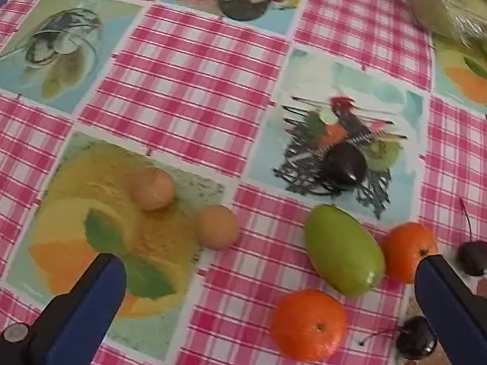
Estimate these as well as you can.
> Width of the green fruit at <345, 255> please.
3.5 centimeters.
> Give the 3D distance separating the orange at <310, 321> and the green fruit at <345, 255>.
4.0 centimeters.
